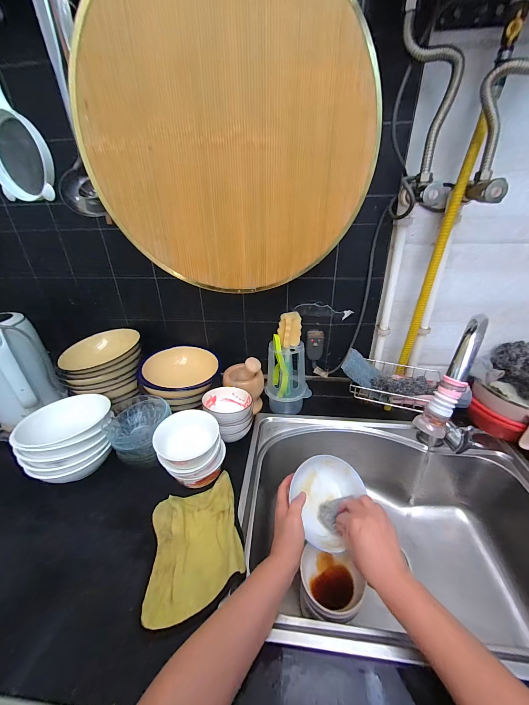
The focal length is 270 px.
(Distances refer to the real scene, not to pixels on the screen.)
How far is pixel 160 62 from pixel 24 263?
607mm

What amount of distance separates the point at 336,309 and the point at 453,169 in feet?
1.106

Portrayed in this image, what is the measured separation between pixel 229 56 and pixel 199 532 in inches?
28.41

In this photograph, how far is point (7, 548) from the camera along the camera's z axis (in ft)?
3.118

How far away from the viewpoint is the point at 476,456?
0.606 meters

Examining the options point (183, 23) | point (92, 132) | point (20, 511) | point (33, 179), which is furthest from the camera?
point (20, 511)

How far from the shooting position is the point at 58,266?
69.6cm

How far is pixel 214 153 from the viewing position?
429mm

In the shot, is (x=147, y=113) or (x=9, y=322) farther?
(x=9, y=322)

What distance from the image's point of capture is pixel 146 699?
0.264 m

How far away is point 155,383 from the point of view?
2.064 feet

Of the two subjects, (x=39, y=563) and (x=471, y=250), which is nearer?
(x=471, y=250)

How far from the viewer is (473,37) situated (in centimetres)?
43.2

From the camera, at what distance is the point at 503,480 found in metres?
0.559

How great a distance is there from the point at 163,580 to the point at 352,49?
80.9 centimetres

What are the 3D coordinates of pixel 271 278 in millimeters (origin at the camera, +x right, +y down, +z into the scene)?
(13, -144, 535)

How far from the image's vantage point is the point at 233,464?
575 mm

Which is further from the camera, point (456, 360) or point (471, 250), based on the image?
point (471, 250)

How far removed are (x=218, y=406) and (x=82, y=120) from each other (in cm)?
54.2

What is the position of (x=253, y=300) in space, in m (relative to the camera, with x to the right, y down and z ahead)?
(-0.027, -0.131, 0.689)

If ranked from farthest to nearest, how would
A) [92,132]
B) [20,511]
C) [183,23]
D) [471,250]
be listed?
1. [20,511]
2. [471,250]
3. [92,132]
4. [183,23]

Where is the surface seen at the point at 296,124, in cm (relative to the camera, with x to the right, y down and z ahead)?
(4.9, -35.2, 42.4)

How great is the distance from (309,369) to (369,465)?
28.4cm
